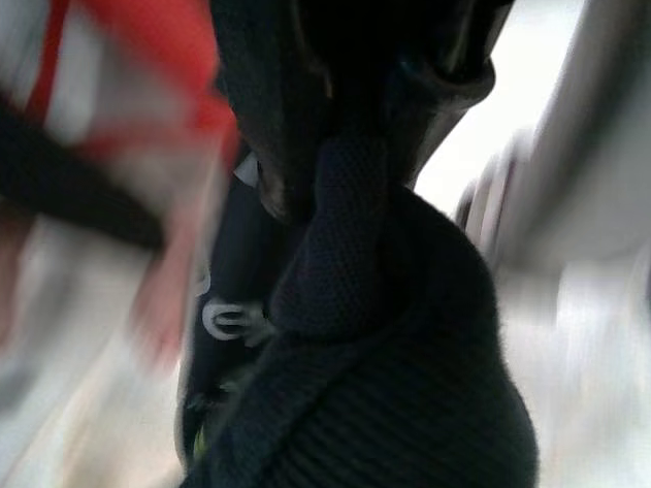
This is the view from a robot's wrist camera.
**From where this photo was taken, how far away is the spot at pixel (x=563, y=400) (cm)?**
53.7 cm.

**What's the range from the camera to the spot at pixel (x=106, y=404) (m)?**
0.697 m.

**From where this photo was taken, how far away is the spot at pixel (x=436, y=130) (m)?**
0.064 m.

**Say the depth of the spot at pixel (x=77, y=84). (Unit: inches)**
34.2 in.

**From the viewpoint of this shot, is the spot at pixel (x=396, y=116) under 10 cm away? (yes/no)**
Yes.

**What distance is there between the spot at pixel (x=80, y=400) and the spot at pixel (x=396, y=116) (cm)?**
83.4 cm.

